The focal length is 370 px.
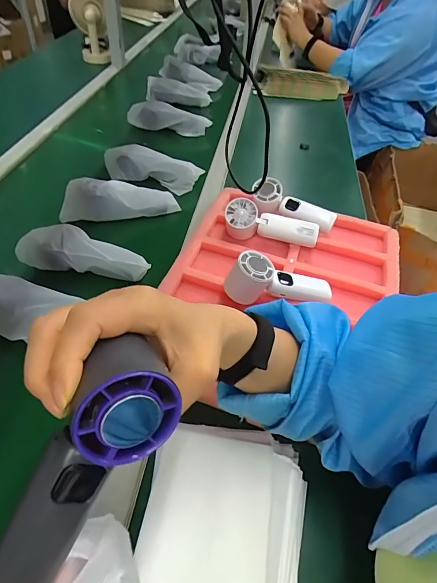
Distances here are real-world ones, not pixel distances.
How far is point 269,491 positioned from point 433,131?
1581mm

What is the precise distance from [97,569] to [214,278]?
384 mm

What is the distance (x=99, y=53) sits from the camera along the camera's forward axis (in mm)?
1162

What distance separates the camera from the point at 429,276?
1169 mm

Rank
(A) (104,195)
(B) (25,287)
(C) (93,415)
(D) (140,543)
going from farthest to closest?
(A) (104,195)
(B) (25,287)
(D) (140,543)
(C) (93,415)

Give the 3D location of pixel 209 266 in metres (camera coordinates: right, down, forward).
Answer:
(-0.014, -0.040, 0.584)

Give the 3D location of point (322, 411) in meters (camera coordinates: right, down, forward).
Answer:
(0.098, 0.113, 0.348)

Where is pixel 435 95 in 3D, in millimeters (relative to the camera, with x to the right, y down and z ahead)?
(797, -719, 1357)

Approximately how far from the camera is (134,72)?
155.9 centimetres

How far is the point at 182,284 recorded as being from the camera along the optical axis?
21.83 inches

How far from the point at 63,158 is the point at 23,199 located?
13.6 centimetres

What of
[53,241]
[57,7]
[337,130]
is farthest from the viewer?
[57,7]

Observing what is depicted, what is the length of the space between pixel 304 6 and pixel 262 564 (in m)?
1.490

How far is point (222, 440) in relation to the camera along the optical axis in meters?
0.398

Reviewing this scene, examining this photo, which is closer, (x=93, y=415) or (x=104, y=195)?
(x=93, y=415)

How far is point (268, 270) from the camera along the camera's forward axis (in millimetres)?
498

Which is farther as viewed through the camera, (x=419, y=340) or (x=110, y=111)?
(x=110, y=111)

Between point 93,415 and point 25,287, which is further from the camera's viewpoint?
point 25,287

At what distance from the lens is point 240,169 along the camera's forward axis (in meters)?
0.945

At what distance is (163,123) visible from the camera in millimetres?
898

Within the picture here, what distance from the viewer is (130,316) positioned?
199 mm

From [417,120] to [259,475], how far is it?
146.0cm

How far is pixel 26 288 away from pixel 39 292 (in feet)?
0.049
